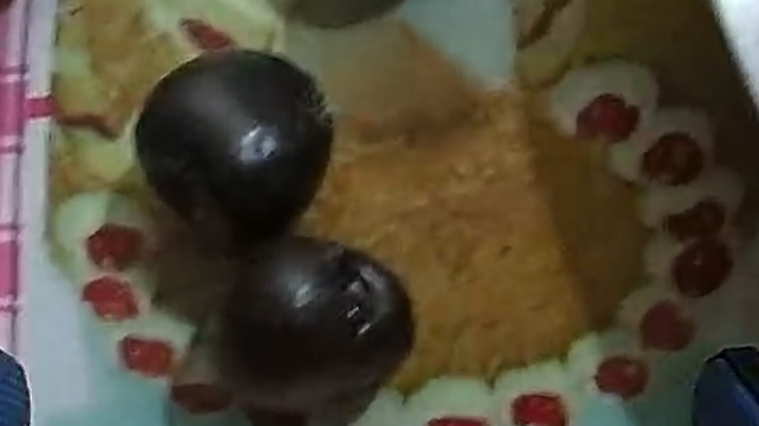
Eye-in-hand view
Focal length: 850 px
(1) The small dark round fruit at pixel [231, 139] wider than 0.062 metres?
Solution: Nope.
(2) left or right: which way should the small dark round fruit at pixel [231, 139] move to be centred horizontally in the shot?
Solution: Right.
